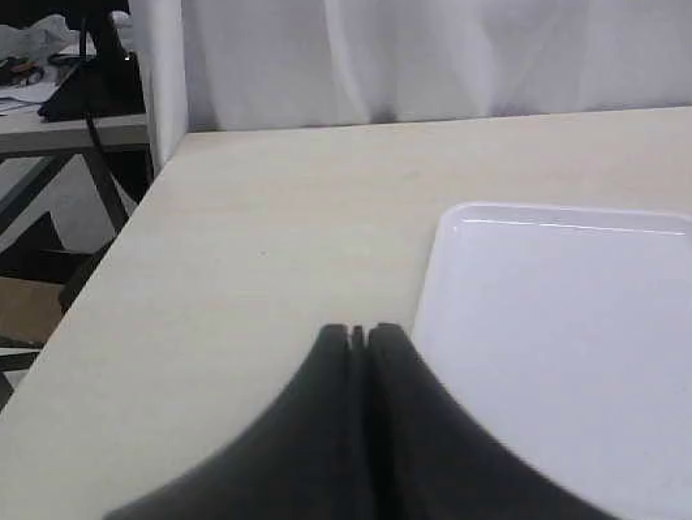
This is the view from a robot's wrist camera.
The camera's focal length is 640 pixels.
Prompt: How far is the spot at pixel 64,55 from where the picture was taken?
Response: The distance from the camera to the spot at pixel 64,55 comes out to 101.1 cm.

Prompt: What depth does the camera see the tray at 583,362 at?
Response: The photo places the tray at 583,362 at a depth of 36.8 cm.

Prompt: Where in the image do you see the cluttered desk, and how far from the camera (in cm)?
Response: 35,114, 81.3 cm

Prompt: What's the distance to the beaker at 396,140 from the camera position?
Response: I can't answer that: there isn't a beaker in the photo.

